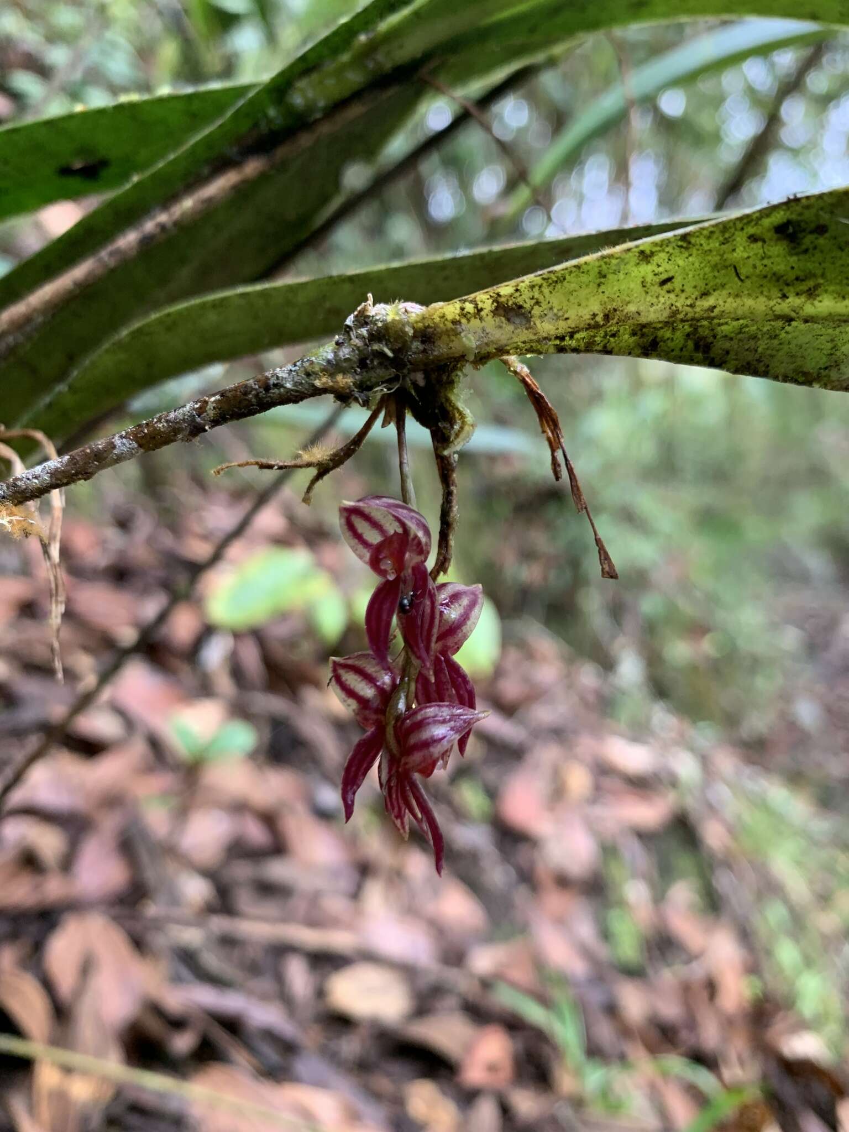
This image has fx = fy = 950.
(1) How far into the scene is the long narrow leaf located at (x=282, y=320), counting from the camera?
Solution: 16.2 cm.
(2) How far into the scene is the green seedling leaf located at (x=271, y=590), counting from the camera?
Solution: 43.2 cm.
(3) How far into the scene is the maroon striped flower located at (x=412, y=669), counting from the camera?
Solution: 14.6 cm.
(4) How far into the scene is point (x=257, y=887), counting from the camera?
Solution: 33.9 cm.
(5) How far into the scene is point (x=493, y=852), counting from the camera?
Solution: 43.0 cm.
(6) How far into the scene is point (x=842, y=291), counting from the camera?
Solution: 12.5 cm.
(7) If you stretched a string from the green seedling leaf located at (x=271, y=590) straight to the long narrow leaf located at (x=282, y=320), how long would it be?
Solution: 27.9 cm.
